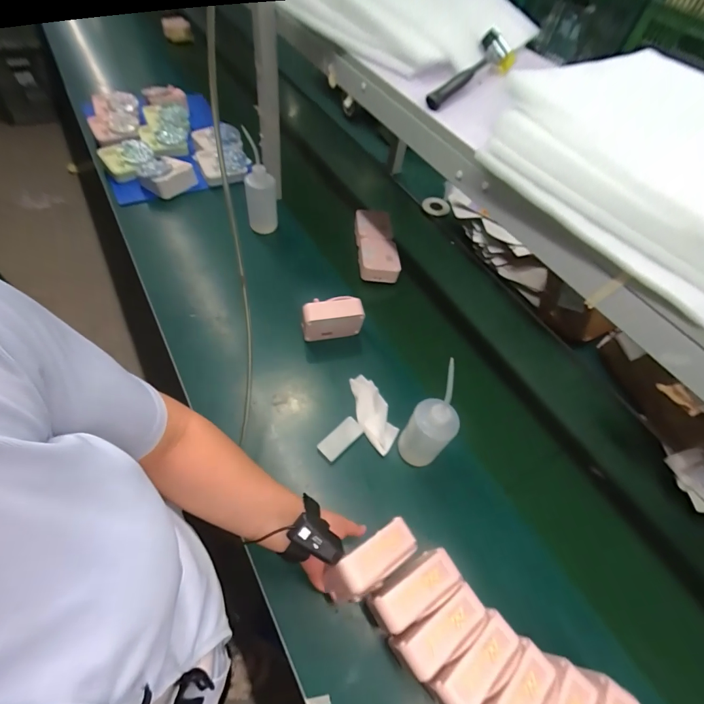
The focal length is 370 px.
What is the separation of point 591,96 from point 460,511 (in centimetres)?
66.6

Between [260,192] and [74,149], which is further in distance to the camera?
[74,149]

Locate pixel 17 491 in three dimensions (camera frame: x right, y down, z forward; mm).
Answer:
(-170, 71, 186)

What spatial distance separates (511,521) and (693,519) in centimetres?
38.6

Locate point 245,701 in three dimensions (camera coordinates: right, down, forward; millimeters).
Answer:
(-280, 921, 964)

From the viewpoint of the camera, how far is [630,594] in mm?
544

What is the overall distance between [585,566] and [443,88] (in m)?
0.743

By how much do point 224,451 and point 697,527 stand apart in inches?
33.94

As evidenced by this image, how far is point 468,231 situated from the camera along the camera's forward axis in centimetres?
102.7

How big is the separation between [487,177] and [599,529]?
1.831ft

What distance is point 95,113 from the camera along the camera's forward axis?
1129mm

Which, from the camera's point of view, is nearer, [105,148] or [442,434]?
[442,434]

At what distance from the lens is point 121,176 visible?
101.0 cm

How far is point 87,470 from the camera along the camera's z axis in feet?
0.734

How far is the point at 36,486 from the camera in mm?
194

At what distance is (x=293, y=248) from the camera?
0.955 meters

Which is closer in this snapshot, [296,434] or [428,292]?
[296,434]

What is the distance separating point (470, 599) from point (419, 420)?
251 mm

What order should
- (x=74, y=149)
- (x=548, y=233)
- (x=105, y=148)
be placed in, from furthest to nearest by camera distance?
(x=74, y=149), (x=105, y=148), (x=548, y=233)

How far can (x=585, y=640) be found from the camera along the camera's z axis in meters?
0.541

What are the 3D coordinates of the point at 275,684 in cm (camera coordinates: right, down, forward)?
(-20.4, 89.0, 98.0)

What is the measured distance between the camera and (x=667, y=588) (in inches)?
20.86

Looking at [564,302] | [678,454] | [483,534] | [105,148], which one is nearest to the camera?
[483,534]
